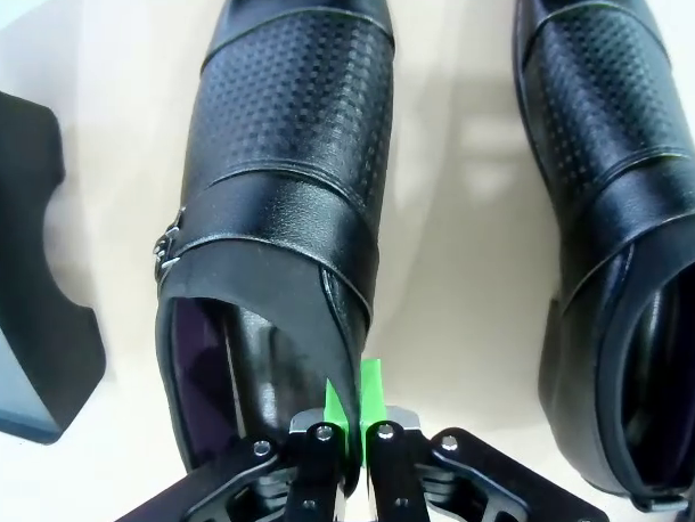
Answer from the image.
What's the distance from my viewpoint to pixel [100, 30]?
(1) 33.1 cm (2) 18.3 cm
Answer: 2
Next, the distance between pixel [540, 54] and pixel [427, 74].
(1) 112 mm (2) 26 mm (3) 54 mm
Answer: 3
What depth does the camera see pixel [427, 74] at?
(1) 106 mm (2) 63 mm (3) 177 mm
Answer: 3
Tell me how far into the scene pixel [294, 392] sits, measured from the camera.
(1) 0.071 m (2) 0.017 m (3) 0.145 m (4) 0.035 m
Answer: 3
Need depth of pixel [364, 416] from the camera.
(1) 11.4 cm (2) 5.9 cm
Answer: 1
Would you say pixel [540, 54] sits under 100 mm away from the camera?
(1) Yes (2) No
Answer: 2
